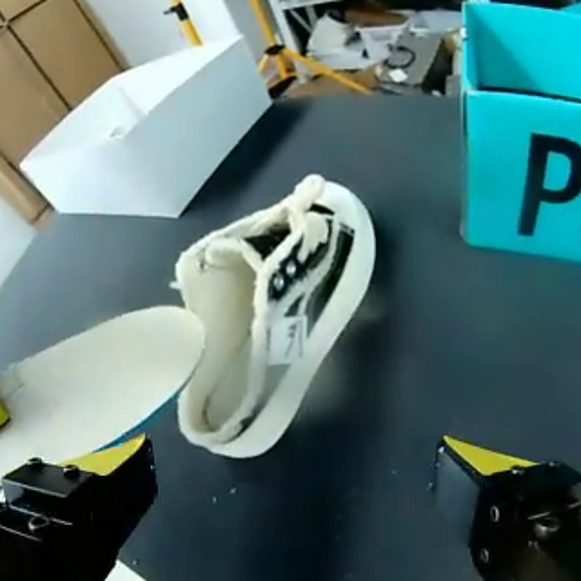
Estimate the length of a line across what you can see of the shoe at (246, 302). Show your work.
True size ≈ 13.6 cm
Edge pixels: (177, 262), (329, 351)
Size in the image = √((329 - 177)² + (351 - 262)²) = 176 px
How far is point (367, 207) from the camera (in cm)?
39.1
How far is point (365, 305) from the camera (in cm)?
32.6
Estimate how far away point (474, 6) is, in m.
0.32
